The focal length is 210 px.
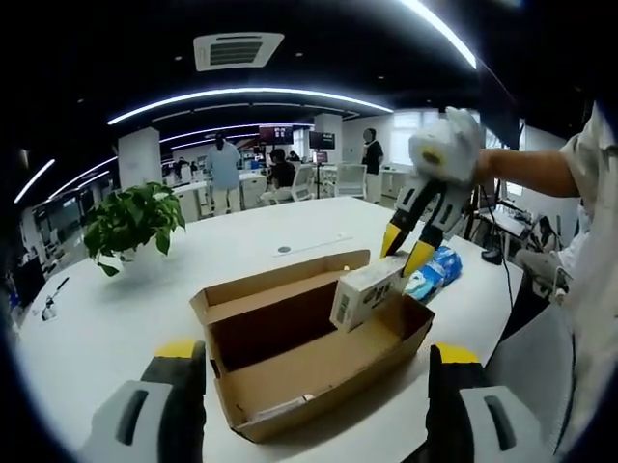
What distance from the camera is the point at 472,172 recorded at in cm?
16.0

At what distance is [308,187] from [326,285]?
283.6 centimetres

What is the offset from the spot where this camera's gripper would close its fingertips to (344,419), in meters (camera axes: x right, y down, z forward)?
(0.036, 0.168, 0.073)

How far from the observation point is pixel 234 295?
0.39m

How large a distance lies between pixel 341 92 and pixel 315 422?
5106 mm

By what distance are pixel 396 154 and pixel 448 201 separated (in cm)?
531.3

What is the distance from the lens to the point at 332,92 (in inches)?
136.75

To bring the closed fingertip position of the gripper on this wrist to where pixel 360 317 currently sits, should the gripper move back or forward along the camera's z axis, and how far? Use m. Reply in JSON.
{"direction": "forward", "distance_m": 0.074}

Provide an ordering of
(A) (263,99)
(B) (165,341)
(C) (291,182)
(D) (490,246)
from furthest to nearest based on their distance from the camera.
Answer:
1. (A) (263,99)
2. (C) (291,182)
3. (D) (490,246)
4. (B) (165,341)

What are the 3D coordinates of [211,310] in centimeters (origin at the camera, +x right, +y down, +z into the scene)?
(-20.7, 11.4, 34.7)

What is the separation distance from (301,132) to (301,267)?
21.697 ft

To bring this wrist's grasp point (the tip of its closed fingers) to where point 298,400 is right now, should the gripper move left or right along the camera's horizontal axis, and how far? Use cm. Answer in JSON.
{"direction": "left", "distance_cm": 2.1}

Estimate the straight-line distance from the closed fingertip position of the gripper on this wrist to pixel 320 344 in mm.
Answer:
217

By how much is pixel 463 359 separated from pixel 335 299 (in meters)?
0.14

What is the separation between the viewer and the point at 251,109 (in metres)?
4.30

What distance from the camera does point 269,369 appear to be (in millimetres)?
268

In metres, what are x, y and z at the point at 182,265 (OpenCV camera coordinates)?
(-0.431, 0.045, 0.544)

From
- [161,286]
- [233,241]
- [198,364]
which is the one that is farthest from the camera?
[233,241]

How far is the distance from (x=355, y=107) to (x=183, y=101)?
4.37 m

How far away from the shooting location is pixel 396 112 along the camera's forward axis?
412.0cm

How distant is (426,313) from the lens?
0.26 meters

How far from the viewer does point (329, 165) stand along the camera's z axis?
389.0 cm

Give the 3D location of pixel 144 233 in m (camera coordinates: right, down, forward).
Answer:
(-0.459, -0.047, 0.389)

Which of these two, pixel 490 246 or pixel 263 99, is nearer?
pixel 490 246

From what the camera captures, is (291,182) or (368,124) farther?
(368,124)

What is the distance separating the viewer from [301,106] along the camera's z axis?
446.6 cm

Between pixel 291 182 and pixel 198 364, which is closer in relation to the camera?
pixel 198 364
